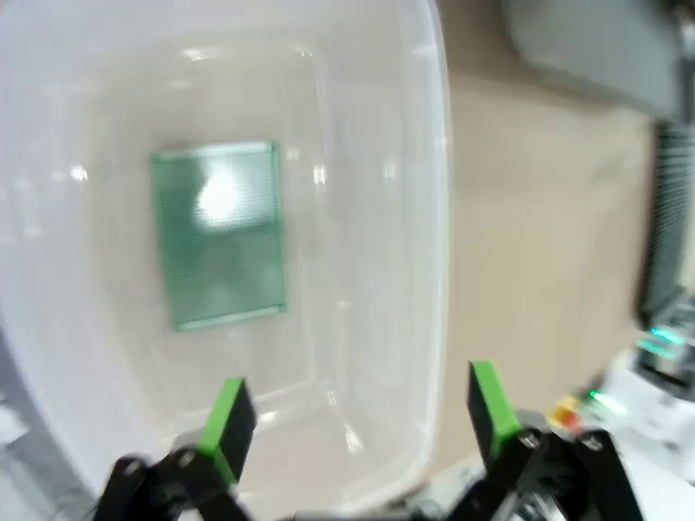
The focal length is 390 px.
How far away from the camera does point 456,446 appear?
432 mm

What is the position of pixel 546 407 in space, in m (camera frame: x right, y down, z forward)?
(0.293, 0.208, 0.502)

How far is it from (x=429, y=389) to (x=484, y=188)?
190 millimetres

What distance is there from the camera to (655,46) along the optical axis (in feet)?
1.162

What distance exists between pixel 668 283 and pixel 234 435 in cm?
75.3

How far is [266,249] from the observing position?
0.879 ft

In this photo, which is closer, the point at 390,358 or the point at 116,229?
the point at 116,229

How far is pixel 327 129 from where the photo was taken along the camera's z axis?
0.261m

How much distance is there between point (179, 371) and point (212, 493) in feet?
0.672

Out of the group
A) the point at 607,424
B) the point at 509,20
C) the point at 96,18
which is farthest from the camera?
the point at 607,424

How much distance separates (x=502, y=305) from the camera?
387 millimetres

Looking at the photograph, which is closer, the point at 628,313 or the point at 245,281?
the point at 245,281

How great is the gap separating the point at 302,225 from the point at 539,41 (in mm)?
286

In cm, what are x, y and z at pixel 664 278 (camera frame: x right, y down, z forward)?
(55.5, 2.2, 53.2)

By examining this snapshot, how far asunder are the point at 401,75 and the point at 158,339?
0.231m

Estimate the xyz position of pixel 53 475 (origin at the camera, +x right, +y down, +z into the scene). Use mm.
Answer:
(-251, 179, 233)

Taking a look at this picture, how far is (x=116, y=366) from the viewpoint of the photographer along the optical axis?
24.3cm

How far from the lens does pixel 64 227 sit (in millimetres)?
206

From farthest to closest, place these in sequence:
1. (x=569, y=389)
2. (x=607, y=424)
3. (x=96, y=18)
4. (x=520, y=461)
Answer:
(x=607, y=424) → (x=569, y=389) → (x=96, y=18) → (x=520, y=461)

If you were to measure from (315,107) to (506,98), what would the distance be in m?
0.184

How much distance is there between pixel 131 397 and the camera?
0.833ft

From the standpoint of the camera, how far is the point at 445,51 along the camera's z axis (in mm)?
279

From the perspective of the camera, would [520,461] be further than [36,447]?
No
